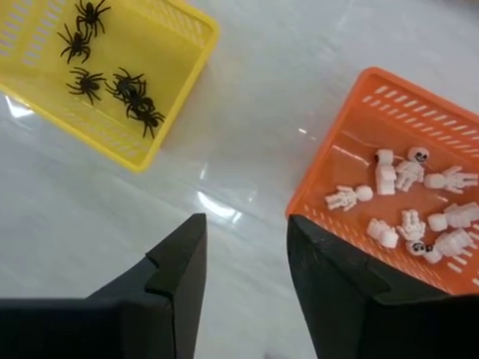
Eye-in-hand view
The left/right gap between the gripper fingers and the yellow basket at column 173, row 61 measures two inches left.
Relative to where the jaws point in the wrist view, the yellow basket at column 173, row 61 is two inches up.
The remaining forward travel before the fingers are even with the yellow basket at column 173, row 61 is seven inches.
